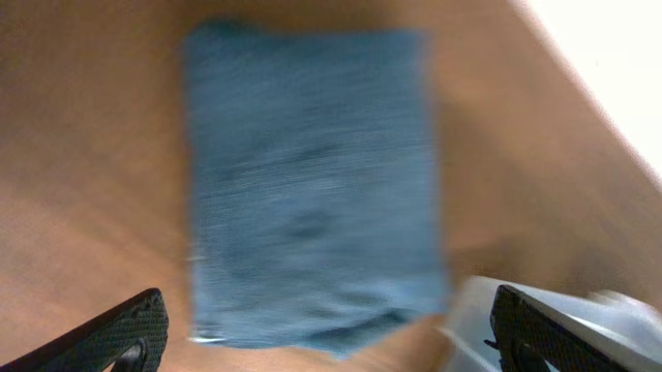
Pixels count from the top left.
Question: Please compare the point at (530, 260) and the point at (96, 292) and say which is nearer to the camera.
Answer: The point at (96, 292).

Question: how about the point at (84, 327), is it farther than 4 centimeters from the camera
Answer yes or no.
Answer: Yes.

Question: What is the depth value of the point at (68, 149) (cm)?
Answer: Approx. 23.5 centimeters.

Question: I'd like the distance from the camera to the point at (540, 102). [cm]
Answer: Approx. 40.4 centimeters.

